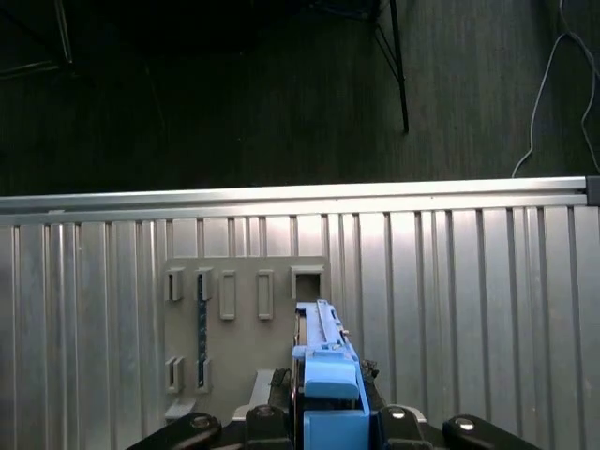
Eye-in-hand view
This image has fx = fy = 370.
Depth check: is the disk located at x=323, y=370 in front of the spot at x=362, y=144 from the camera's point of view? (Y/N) Y
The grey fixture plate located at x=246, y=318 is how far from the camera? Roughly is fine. around 46cm
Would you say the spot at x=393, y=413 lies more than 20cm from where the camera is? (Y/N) N
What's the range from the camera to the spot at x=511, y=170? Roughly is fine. around 128cm
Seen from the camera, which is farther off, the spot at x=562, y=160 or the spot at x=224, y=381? the spot at x=562, y=160
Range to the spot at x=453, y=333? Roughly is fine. around 47cm
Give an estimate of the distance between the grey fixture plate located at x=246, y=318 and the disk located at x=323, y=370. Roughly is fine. around 35cm
